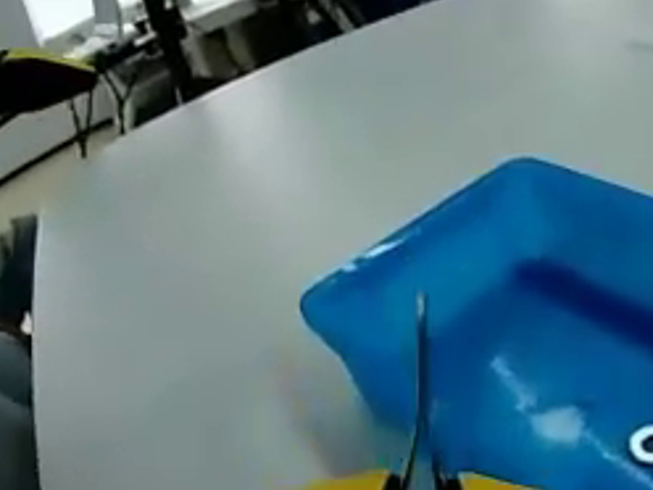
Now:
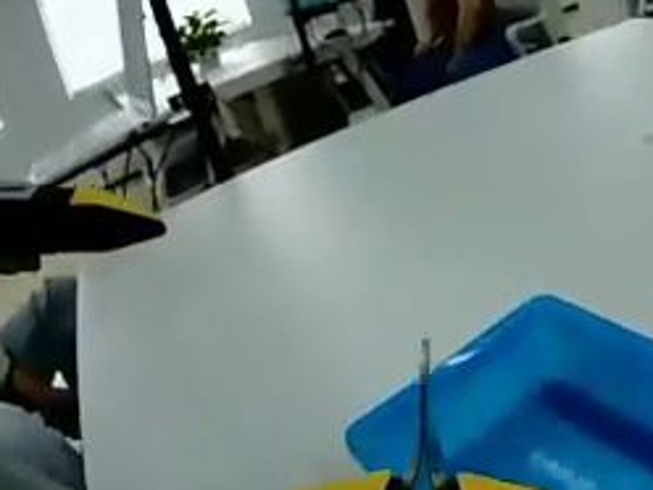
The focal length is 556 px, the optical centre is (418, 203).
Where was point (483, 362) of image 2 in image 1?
[456, 225]
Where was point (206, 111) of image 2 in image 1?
[175, 35]
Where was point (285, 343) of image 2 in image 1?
[248, 241]
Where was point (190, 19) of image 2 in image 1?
out of view
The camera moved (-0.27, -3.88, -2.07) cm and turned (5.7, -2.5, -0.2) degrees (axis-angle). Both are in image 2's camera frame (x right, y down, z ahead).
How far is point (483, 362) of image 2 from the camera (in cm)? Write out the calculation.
Match in image 1: (456, 225)
Lens distortion: small
With the camera's turn undone = (456, 225) rotated by (-5.7, 2.5, 0.2) degrees = (481, 281)
Disparity in y = 281 - 362 = -81 px
Pixels from centre = 281 - 203 = 78 px
Depth = (focal length * move down - pixels from centre * move ahead) / disparity = (556 * (-3.88) - 78 * (-2.07)) / (-81) = (-2157.28 - (-161.46)) / (-81) = -1995.82 / (-81) = 24.6 cm
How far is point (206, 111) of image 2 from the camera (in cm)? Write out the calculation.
Match in image 1: (175, 35)
Lens distortion: too large to triangulate
Depth by eye: about 89.6 cm
